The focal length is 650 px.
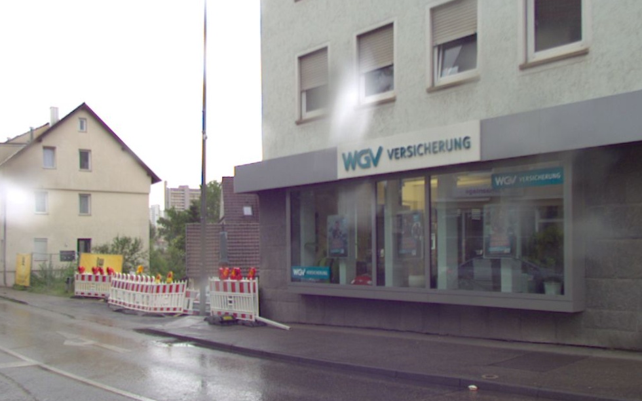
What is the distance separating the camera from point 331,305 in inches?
559

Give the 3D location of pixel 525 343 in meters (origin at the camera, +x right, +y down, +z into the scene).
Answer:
(3.31, 2.27, 10.81)

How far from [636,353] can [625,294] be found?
83 cm

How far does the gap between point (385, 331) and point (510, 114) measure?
15.3 ft

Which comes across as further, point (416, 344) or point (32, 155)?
point (32, 155)

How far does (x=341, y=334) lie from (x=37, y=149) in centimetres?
3366

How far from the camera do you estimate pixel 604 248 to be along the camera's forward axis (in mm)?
9955

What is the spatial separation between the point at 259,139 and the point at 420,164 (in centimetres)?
549

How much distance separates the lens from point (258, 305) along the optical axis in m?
15.1

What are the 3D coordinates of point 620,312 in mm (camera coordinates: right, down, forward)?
(4313, 1594, 9748)

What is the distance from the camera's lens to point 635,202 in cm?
972

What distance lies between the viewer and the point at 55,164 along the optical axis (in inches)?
1626

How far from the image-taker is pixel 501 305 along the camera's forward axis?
10.7m

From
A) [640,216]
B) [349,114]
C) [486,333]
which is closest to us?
[640,216]

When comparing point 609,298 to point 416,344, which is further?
point 416,344

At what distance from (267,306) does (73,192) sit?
98.7 feet

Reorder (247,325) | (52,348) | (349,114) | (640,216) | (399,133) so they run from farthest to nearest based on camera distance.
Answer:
(52,348), (247,325), (349,114), (399,133), (640,216)

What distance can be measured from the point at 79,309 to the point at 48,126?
30722mm

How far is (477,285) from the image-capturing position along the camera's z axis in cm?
1257

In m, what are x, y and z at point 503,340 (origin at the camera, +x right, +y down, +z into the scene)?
(3.03, 2.28, 11.08)

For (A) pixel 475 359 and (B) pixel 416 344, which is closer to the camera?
(A) pixel 475 359

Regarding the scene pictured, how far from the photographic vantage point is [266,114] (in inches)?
636

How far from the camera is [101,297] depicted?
26.5 m
